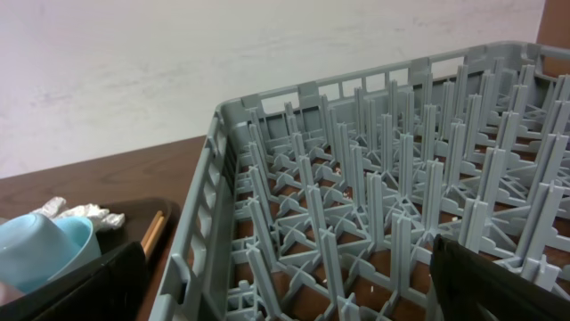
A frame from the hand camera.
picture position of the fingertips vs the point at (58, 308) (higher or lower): Higher.
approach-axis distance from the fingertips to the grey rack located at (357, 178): 196 mm.
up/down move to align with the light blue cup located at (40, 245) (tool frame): Down: 120 mm.
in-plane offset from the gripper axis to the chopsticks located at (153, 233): Left: 162 mm and down: 162 mm.
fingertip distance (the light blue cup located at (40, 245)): 300 mm.
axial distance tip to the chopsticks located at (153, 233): 216 mm.
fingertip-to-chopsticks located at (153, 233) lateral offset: Left: 162 mm.
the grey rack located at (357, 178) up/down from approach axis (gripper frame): Down: 73 mm.
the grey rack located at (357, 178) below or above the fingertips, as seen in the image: Above.
